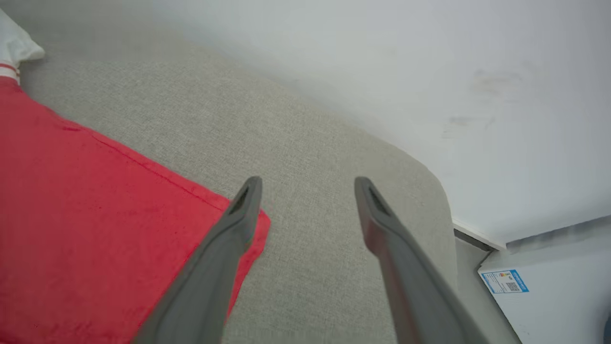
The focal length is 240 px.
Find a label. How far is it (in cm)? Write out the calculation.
Pixel: (503, 281)
Endpoints: (486, 283), (522, 280)
Apparent size = √((522 - 486)² + (283 - 280)²) = 36 px
Actual size ≈ 10.7 cm
Depth = focal length · actual size / apparent size = 240 · 10.7 / 36 = 71.3 cm
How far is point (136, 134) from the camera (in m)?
0.237
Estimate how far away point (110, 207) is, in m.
0.195
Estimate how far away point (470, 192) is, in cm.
63.3
